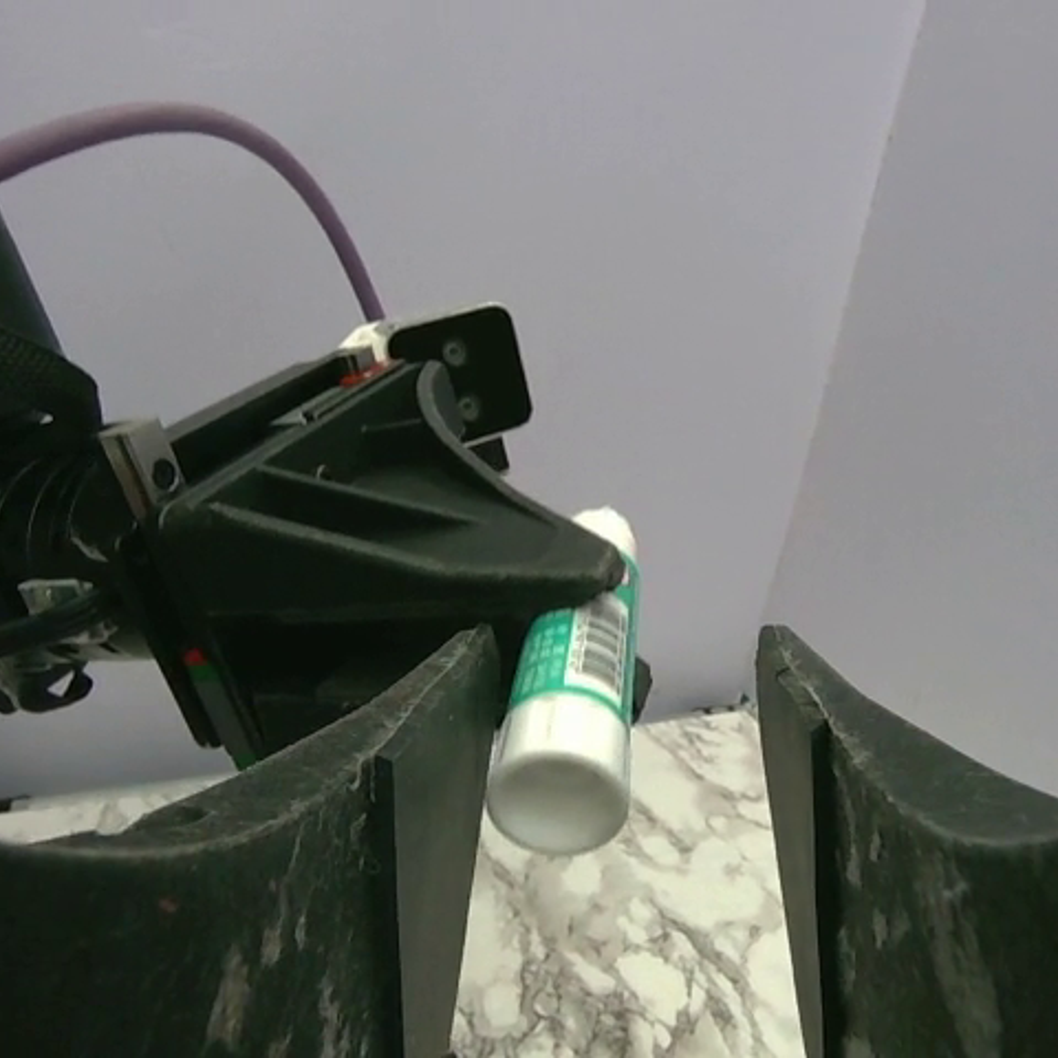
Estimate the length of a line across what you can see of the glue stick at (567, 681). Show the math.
Real span ≈ 1.8 cm
Edge pixels: (514, 679), (631, 684)
Span in the image = √((631 − 514)² + (684 − 679)²) = 117 px
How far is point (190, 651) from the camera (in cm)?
17.0
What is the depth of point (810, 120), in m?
0.71
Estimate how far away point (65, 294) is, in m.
0.52
